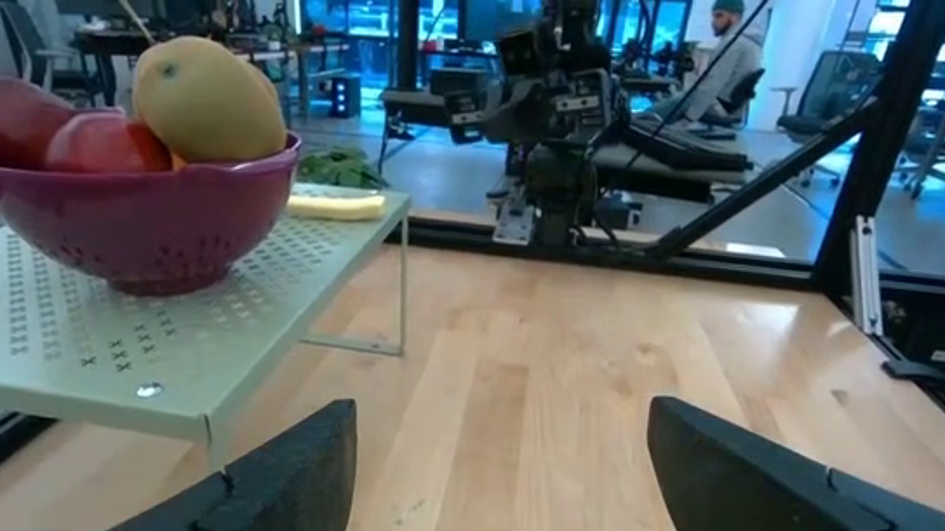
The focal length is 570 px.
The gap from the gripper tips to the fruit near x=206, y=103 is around 19.0 cm.
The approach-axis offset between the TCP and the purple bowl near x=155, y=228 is 13.5 cm.
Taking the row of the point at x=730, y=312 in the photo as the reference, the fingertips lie below it.
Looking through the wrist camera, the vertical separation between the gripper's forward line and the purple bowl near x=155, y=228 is 1.1 cm up.
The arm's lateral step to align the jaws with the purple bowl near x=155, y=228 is 13.2 cm left.
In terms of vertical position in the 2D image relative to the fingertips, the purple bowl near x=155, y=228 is further up.
